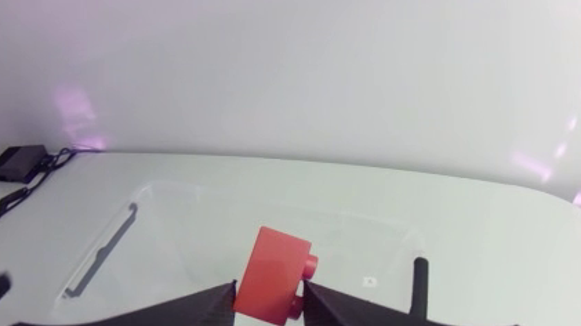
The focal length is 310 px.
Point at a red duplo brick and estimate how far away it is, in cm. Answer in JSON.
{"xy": [273, 271], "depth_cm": 11.1}
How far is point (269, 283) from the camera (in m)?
0.110
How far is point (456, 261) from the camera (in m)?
0.413
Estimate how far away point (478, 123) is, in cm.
48.1
